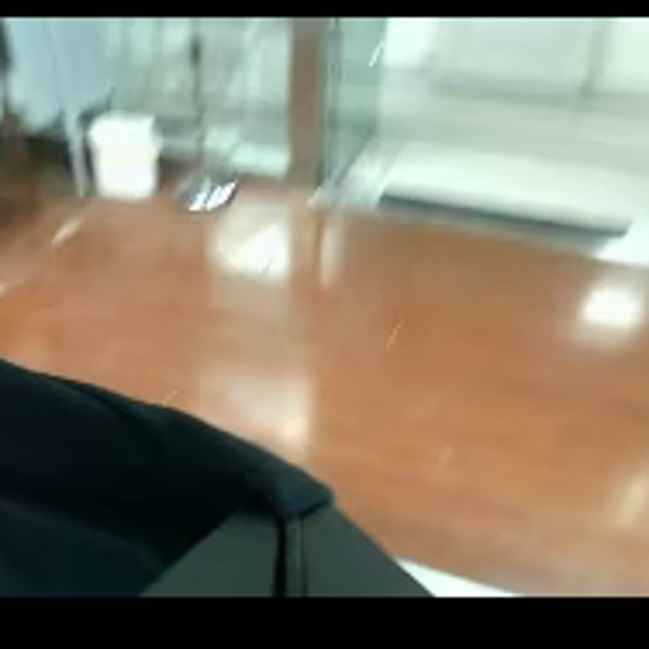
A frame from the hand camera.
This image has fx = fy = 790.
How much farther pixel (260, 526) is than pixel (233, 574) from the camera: 2.5 cm.
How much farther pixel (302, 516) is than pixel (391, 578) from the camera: 3.1 cm.
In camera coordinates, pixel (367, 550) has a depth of 15.0 cm.
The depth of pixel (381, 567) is 14.2 cm.
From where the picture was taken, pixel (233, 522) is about 16.1 cm away.
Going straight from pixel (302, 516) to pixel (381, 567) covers 3.1 cm.
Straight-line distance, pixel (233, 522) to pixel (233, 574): 2.6 cm.
